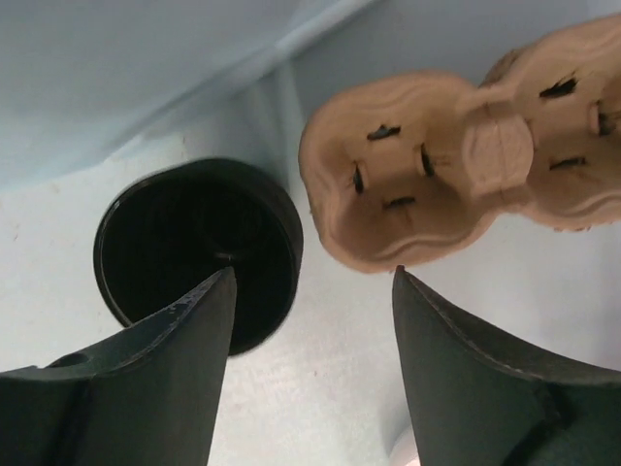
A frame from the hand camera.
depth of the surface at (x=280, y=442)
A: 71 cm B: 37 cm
B
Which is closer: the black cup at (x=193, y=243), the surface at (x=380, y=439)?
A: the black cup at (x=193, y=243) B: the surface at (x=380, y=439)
A
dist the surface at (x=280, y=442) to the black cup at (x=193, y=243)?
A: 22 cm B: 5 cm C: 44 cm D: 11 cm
A
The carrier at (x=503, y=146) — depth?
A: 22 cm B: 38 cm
A
